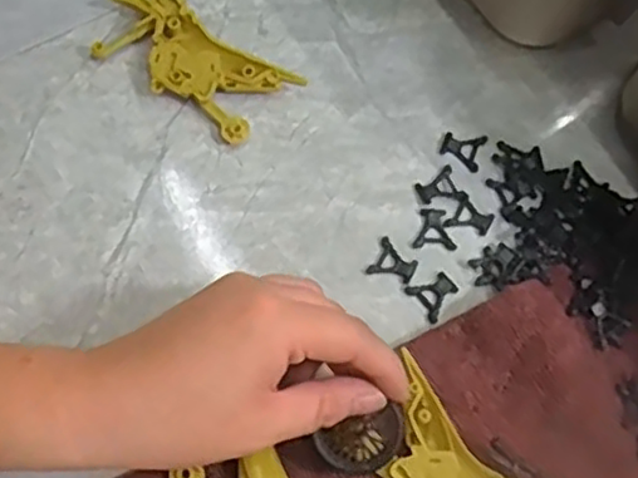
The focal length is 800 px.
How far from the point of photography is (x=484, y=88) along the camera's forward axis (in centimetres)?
42.3

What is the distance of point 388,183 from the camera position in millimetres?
400

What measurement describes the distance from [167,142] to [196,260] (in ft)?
0.210

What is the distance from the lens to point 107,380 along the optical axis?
0.930ft

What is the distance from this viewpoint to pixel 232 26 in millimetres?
419

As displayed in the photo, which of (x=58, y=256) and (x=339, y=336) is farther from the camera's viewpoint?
(x=58, y=256)

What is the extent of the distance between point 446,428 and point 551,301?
7.8cm

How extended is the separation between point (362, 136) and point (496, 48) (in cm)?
9.0

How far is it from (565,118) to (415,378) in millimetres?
163

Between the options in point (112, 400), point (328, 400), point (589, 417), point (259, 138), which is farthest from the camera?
point (259, 138)

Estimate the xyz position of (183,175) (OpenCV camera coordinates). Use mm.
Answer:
(-67, -32, 389)

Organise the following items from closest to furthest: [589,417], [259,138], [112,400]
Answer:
[112,400], [589,417], [259,138]

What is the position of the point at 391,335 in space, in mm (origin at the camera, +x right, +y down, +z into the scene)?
(33, 45, 376)

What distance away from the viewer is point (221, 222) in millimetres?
384

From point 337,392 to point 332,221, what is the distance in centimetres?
10.3

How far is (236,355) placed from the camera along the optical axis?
0.281 metres

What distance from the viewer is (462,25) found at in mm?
435

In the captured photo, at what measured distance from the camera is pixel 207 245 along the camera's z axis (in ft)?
1.242

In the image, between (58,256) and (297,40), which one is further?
(297,40)

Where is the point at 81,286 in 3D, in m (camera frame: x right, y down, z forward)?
(-0.112, 0.022, 0.364)

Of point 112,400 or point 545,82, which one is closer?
point 112,400

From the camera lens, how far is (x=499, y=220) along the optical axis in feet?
1.311

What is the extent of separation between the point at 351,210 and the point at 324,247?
0.024m
